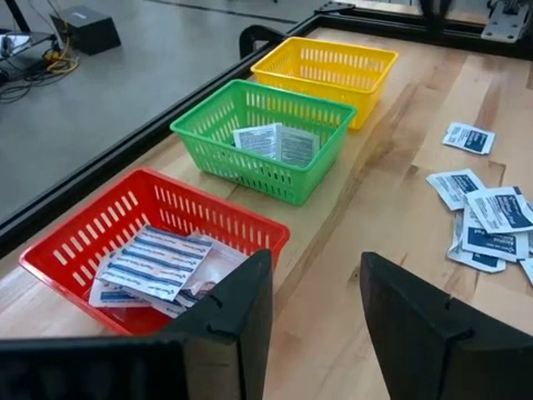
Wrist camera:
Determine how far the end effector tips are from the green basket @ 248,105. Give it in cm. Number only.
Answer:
34.0
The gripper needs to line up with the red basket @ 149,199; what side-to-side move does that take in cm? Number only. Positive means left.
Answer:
+13.0
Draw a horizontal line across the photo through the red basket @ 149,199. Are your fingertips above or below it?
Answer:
below
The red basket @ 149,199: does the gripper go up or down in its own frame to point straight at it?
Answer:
down
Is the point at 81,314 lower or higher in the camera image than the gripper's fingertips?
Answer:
lower
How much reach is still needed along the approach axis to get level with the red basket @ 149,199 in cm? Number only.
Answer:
19.6
